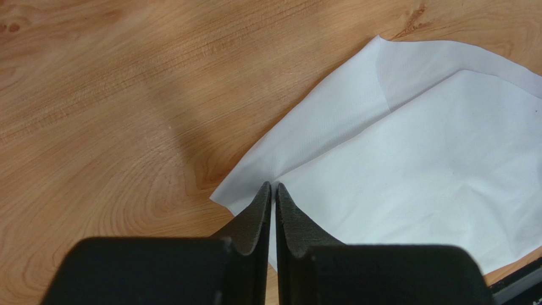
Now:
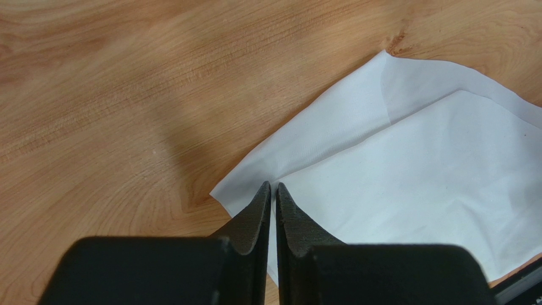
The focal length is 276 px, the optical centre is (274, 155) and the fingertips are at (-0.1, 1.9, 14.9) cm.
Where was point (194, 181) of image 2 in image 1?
[210, 156]
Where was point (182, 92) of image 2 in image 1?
[197, 66]
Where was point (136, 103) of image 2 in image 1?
[151, 77]
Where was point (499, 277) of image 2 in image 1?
[515, 261]
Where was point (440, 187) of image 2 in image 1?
[446, 173]
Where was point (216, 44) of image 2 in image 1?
[231, 17]
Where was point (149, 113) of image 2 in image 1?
[164, 88]
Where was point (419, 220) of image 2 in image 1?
[426, 208]
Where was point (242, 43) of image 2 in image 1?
[257, 16]
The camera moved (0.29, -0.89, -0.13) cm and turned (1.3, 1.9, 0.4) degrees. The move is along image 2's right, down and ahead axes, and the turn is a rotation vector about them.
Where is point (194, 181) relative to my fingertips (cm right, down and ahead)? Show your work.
Same point in image 1: (210, 156)
Lens distortion: small
With the camera's turn undone = (210, 156) rotated by (-1.3, -1.9, -0.4) degrees = (200, 163)
Parallax in y = 163 - 181 = -18 px
Pixels from centre = 163 - 155 = 8 px
Depth = (focal length * move down - pixels from centre * move ahead) / parallax = (276 * (-0.89) - 8 * (-0.13)) / (-18) = (-245.64 - (-1.04)) / (-18) = -244.6 / (-18) = 13.6 cm
Right of the camera = (x - centre x) * depth / focal length = (194 - 274) * 13.6 / 276 = -3.9 cm
Down from the camera = (y - centre y) * depth / focal length = (181 - 155) * 13.6 / 276 = 1.3 cm
Offset = (right, down, depth) - fingertips = (-3.9, 1.3, 13.6) - (-0.1, 1.9, 14.9) = (-3.8, -0.6, -1.3) cm
Would the fingertips close on that exact spot? maybe
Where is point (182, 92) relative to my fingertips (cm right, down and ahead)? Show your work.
Same point in image 1: (197, 66)
Lens distortion: small
With the camera's turn undone = (197, 66) rotated by (-1.3, -1.9, -0.4) degrees = (187, 73)
Parallax in y = 73 - 92 = -19 px
Pixels from centre = 73 - 155 = -82 px
Depth = (focal length * move down - pixels from centre * move ahead) / parallax = (276 * (-0.89) - (-82) * (-0.13)) / (-19) = (-245.64 - 10.66) / (-19) = -256.3 / (-19) = 13.5 cm
Right of the camera = (x - centre x) * depth / focal length = (182 - 274) * 13.5 / 276 = -4.5 cm
Down from the camera = (y - centre y) * depth / focal length = (92 - 155) * 13.5 / 276 = -3.1 cm
Offset = (right, down, depth) - fingertips = (-4.5, -3.1, 13.5) - (-0.1, 1.9, 14.9) = (-4.4, -5.0, -1.4) cm
Would the fingertips close on that exact spot? no
